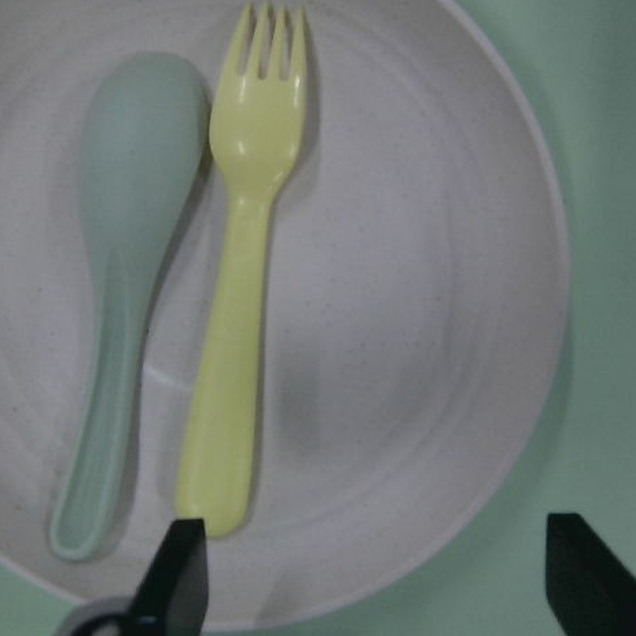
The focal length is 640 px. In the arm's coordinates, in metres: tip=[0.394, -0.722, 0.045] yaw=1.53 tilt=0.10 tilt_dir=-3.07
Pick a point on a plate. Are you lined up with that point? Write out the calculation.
Plate: at (419, 268)
Where the gripper would land: (366, 494)
Gap right in the picture ≈ 0.017 m
Gap up in the picture ≈ 0.069 m
Picture right, in the arm's axes = (cos(yaw), sin(yaw)) = (cos(1.53), sin(1.53)) = (0.041, 0.999)
Picture up, in the arm's axes = (-sin(yaw), cos(yaw)) = (-0.999, 0.041)
Move = gap right · picture right + gap up · picture up = 0.017 · (0.041, 0.999) + 0.069 · (-0.999, 0.041) = (-0.068, 0.020) m
Target = tip + move = (0.394, -0.722) + (-0.068, 0.020) = (0.326, -0.702) m
Length of the move = √((-0.068)² + 0.020²) = 0.071 m
Lined up (within 0.02 m)? 0.071 ≥ 0.02, so no
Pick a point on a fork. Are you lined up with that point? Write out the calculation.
Fork: at (257, 117)
Where the gripper would land: (366, 494)
Gap right in the picture ≈ -0.029 m
Gap up in the picture ≈ 0.112 m
Picture right, in the arm's axes = (cos(yaw), sin(yaw)) = (cos(1.53), sin(1.53)) = (0.041, 0.999)
Picture up, in the arm's axes = (-sin(yaw), cos(yaw)) = (-0.999, 0.041)
Move = gap right · picture right + gap up · picture up = -0.029 · (0.041, 0.999) + 0.112 · (-0.999, 0.041) = (-0.113, -0.024) m
Target = tip + move = (0.394, -0.722) + (-0.113, -0.024) = (0.281, -0.746) m
Length of the move = √((-0.113)² + (-0.024)²) = 0.116 m
Lined up (within 0.02 m)? 0.116 ≥ 0.02, so no
